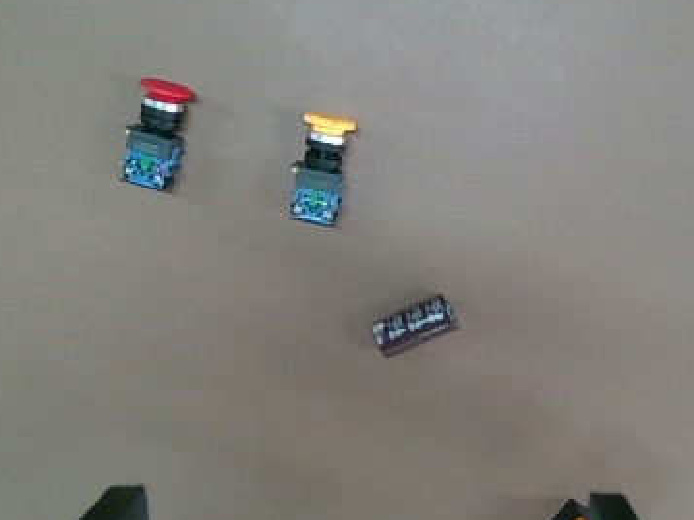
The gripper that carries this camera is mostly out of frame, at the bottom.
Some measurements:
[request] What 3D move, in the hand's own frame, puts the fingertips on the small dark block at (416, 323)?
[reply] Right 1 centimetre, down 5 centimetres, forward 41 centimetres.
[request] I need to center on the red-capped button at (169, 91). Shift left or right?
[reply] Left.
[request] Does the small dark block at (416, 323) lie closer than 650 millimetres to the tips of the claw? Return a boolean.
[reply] True
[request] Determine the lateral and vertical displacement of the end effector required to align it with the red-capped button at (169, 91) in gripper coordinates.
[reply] Left 17 centimetres, up 12 centimetres.
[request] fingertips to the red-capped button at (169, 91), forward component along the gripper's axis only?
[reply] 40 centimetres.
